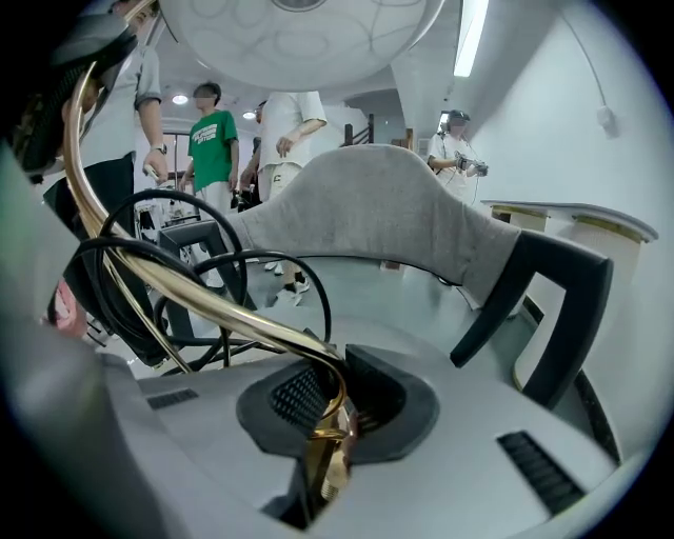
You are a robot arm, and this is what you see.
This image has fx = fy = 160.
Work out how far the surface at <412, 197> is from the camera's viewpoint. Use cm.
roughly 24.5 centimeters
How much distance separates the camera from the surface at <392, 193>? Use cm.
roughly 25.9 centimeters
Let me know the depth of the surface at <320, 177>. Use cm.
roughly 28.8 centimeters
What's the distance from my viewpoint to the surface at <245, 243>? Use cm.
roughly 27.7 centimeters
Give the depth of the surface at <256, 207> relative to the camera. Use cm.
roughly 27.8 centimeters
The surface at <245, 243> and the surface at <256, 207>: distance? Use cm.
roughly 7.3 centimeters
